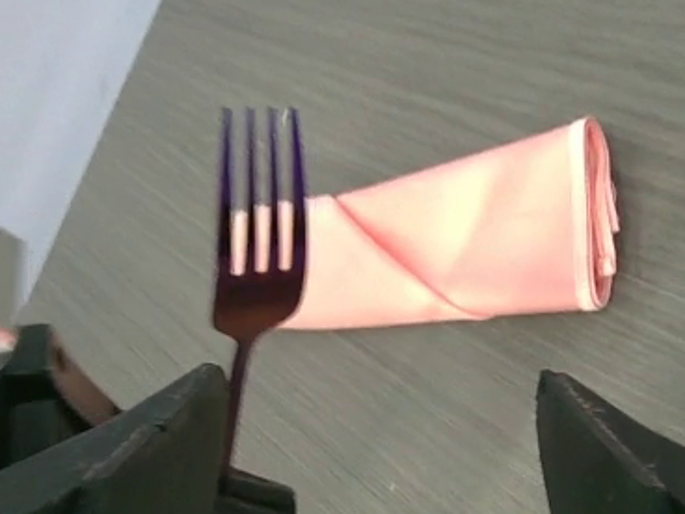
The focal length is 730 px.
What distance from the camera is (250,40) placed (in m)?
0.59

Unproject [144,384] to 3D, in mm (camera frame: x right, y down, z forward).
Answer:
(-152, 98, 566)

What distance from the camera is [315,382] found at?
45.0 cm

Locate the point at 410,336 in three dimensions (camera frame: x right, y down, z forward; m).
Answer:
(0.039, 0.045, 0.411)

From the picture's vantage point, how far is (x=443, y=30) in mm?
453

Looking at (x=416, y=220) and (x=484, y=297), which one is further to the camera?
(x=416, y=220)

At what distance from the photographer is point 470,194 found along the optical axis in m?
0.38

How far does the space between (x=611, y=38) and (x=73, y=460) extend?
0.36 metres

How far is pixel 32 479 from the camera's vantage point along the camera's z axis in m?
0.09

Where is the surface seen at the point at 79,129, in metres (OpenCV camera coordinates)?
(-0.264, -0.128, 0.759)

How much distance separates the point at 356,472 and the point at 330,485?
0.02 m

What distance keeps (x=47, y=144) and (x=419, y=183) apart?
1.586ft

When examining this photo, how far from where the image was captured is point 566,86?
0.38 meters

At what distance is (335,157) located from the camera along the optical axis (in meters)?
0.49

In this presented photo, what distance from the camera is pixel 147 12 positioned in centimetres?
71.7

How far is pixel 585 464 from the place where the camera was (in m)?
0.11

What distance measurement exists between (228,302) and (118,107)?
556 millimetres

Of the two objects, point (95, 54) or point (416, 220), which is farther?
point (95, 54)

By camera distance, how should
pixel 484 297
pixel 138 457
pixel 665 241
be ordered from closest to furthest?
pixel 138 457 → pixel 665 241 → pixel 484 297

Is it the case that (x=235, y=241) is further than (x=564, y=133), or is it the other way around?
(x=564, y=133)

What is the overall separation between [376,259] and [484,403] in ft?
0.33

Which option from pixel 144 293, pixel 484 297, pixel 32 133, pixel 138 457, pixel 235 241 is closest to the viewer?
pixel 138 457

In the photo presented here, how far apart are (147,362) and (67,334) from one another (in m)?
0.13
